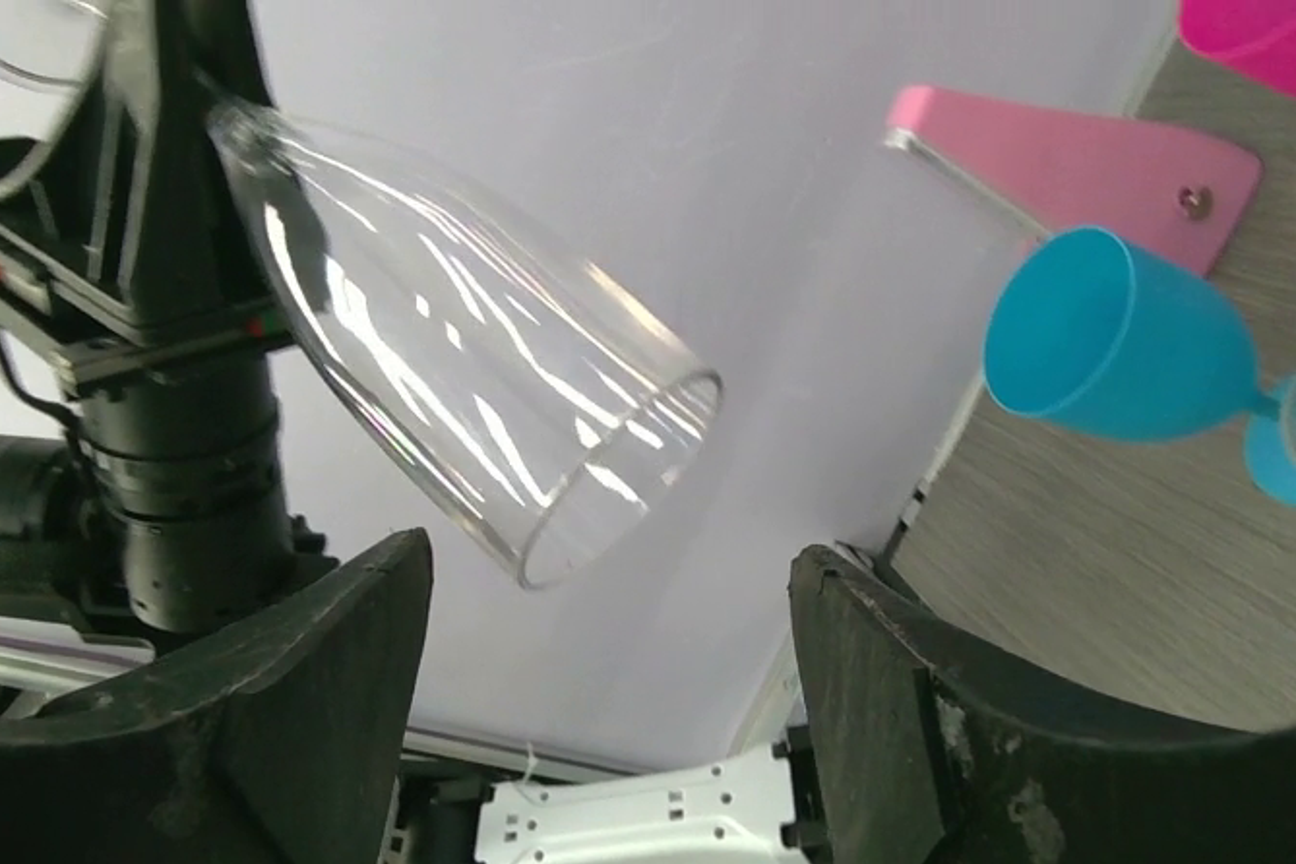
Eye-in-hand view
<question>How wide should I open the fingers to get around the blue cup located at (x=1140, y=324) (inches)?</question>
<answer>About 2.9 in, judging by the image.</answer>
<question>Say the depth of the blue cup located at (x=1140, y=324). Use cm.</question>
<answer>Somewhere near 31.3 cm.</answer>
